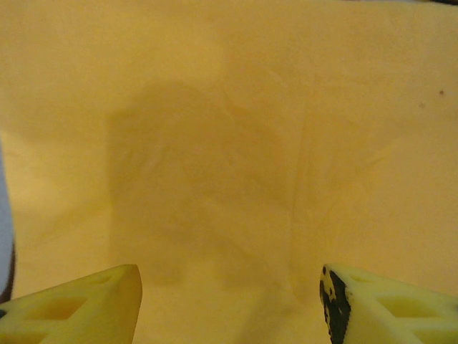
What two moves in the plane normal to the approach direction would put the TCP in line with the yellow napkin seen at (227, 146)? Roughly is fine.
Left: 0 cm, up: 3 cm

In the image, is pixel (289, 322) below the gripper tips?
Yes

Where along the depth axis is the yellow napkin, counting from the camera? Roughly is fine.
Approximately 11 cm

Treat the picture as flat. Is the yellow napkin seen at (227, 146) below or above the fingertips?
Above

